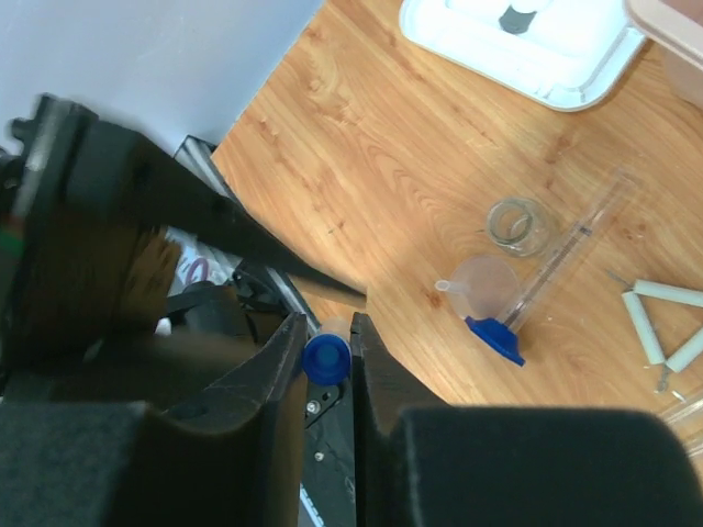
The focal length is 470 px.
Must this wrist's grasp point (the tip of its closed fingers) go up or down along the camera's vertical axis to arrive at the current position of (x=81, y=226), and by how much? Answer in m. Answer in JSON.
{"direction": "up", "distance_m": 0.028}

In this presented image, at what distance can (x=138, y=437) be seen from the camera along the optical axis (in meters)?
0.034

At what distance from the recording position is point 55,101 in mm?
114

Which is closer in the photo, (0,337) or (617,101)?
(0,337)

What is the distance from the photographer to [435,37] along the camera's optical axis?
0.455 m

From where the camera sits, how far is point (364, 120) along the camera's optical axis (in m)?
0.499

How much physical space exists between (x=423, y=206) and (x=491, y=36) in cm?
16.6

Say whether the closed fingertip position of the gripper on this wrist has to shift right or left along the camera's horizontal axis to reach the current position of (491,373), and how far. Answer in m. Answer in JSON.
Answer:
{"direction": "right", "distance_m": 0.128}

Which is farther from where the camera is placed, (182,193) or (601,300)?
(601,300)

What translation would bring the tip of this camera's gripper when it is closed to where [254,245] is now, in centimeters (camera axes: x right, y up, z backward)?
(-2.6, 2.5, -0.7)

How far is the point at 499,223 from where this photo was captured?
1.317 ft

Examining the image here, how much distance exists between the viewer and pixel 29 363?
12.0cm

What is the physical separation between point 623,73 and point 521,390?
0.265 meters

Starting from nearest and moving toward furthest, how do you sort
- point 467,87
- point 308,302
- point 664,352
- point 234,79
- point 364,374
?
point 364,374 < point 664,352 < point 467,87 < point 308,302 < point 234,79

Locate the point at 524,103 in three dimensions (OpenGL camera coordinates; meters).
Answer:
(0.152, 0.140, -0.412)

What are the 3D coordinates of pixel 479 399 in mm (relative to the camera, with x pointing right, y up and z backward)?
(112, -119, -413)

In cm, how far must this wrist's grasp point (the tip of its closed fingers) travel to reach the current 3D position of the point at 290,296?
38.2

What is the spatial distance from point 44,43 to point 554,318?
0.542m

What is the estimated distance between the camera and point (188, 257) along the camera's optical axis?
58.4 centimetres

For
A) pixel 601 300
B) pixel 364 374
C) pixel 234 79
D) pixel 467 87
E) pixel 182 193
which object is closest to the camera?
pixel 364 374

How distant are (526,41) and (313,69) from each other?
0.238m

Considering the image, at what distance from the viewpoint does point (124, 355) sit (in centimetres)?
14.7

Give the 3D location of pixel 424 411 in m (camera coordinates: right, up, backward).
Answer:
(0.005, -0.010, -0.034)

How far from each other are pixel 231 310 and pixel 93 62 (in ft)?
1.040

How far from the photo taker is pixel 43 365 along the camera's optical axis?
12.4cm

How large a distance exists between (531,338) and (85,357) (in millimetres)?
344

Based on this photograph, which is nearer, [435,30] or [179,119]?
[435,30]
